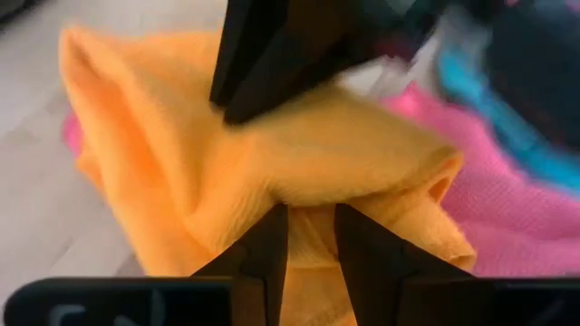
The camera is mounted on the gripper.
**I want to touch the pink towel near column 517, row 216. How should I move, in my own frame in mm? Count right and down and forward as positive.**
(85, 7, 10)

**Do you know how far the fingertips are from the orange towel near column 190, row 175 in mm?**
53

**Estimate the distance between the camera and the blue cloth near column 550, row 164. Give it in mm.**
138

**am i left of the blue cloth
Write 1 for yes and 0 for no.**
1

